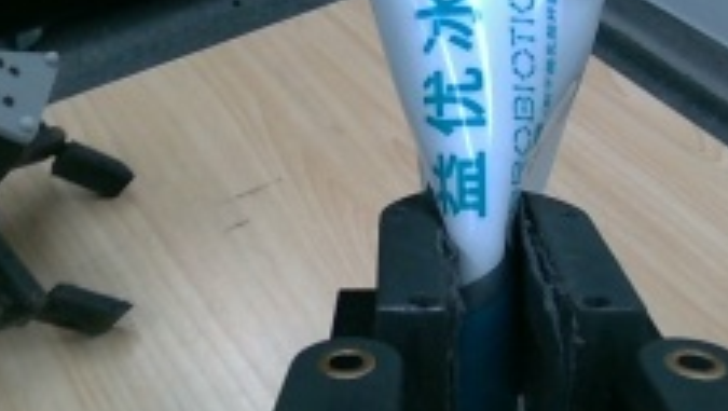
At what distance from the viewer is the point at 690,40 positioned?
147.3 centimetres

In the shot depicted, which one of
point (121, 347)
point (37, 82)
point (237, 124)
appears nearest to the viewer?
point (37, 82)

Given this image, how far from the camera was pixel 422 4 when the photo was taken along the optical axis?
89 mm

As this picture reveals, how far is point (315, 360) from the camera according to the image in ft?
0.233

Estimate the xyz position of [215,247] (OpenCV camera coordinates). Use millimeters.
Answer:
(-84, 24, 407)

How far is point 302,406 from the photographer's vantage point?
6.4cm

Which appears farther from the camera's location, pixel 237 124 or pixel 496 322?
pixel 237 124

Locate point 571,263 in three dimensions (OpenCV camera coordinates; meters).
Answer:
(0.025, 0.007, 0.082)

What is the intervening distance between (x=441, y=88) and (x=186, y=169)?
14.88 inches

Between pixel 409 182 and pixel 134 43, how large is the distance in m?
1.312

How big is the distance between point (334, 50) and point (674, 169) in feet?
0.851

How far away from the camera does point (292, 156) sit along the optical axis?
458 mm

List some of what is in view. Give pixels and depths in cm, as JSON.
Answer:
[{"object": "tube", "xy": [493, 14], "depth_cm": 8.8}]

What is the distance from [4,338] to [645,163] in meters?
0.387

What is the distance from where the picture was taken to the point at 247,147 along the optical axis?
464 mm

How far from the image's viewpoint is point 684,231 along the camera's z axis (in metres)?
0.410

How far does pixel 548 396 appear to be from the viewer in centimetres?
8.1

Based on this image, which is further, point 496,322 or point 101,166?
point 101,166
